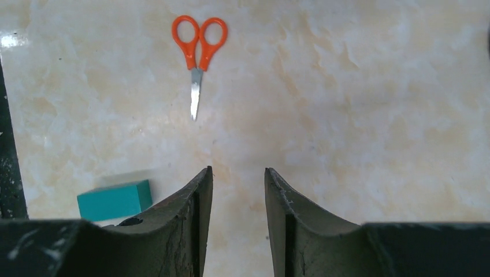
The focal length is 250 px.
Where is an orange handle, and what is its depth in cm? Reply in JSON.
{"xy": [188, 46], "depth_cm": 22.0}
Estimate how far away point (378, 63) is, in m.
0.23
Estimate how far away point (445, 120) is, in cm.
22.9
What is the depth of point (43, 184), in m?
0.22
